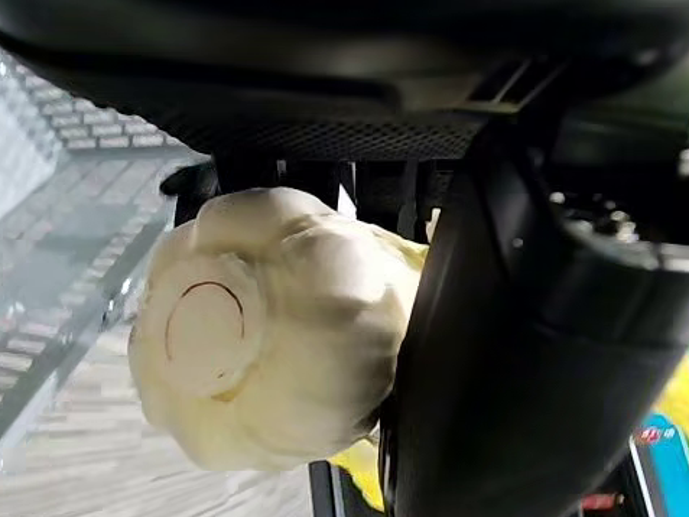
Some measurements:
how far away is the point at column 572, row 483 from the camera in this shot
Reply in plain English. From the lens, the point at column 572, row 483 is about 65 mm away.
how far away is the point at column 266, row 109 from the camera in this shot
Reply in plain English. From the lens, the point at column 266, row 109 is about 65 mm away.
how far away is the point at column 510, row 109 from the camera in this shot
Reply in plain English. From the lens, the point at column 510, row 109 is about 60 mm away.
